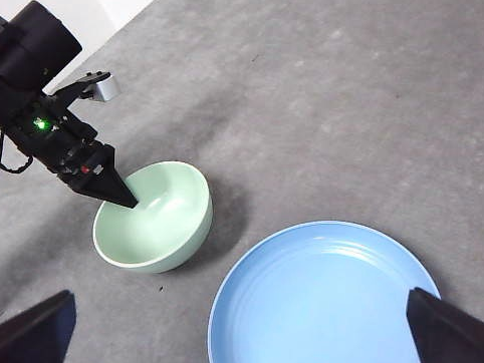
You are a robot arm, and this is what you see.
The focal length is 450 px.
For a grab at the centre of this view, which way would the grab be too far relative to the bowl at pixel <164, 221>, right or left?
Options: left | right
Answer: right
To get the bowl at pixel <164, 221> more centred, should the arm rotate the camera a bit right?
Options: yes | no
Answer: no
If the plate at pixel <322, 326> were pushed to the left in the image, would it end up nearer the photo's centre?
Options: no | yes
Answer: yes
Suppose a fan blew on the plate at pixel <322, 326> from the side that faces the centre of the picture. Which way would it get pushed, right or left?
Options: left | right
Answer: right
